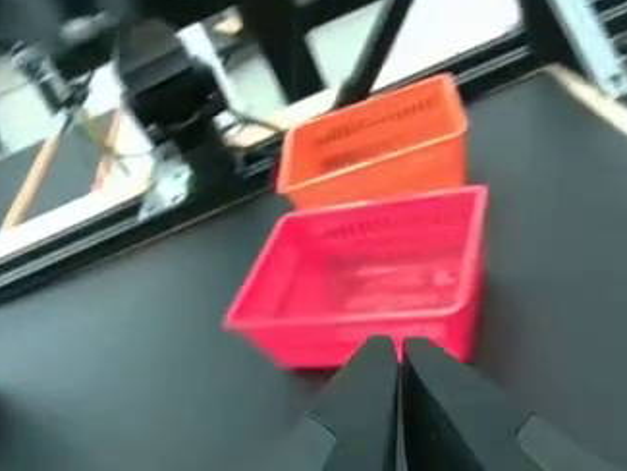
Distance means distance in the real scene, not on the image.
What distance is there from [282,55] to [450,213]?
0.718 meters

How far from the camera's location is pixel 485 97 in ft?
2.034

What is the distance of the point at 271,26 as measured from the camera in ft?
3.392

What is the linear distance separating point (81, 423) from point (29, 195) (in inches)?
135.92

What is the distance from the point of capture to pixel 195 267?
0.578 meters

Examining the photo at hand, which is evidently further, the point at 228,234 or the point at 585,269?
the point at 228,234

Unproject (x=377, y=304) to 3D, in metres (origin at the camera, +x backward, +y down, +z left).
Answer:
(-0.439, 0.048, -0.045)

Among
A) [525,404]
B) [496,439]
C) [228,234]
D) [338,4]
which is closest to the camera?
[496,439]

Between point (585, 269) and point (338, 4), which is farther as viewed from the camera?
point (338, 4)

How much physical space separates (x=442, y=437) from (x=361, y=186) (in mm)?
441

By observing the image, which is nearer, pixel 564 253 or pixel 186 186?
pixel 564 253

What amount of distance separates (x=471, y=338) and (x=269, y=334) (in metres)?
0.127

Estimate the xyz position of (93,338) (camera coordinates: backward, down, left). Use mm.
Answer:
(-551, 90, 191)

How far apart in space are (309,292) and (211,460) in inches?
5.50

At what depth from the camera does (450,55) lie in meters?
0.686

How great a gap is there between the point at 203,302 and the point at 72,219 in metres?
0.310

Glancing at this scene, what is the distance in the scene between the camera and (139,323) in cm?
54.2

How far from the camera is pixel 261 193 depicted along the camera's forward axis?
642 millimetres

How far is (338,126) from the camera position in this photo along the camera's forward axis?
0.592m

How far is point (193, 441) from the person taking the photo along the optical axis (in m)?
0.409

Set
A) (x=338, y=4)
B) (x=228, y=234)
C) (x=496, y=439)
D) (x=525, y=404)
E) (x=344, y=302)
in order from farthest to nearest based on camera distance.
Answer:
(x=338, y=4)
(x=228, y=234)
(x=344, y=302)
(x=525, y=404)
(x=496, y=439)

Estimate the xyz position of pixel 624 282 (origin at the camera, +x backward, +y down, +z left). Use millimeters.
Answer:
(-371, 29, -190)

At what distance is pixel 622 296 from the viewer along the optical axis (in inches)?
14.34
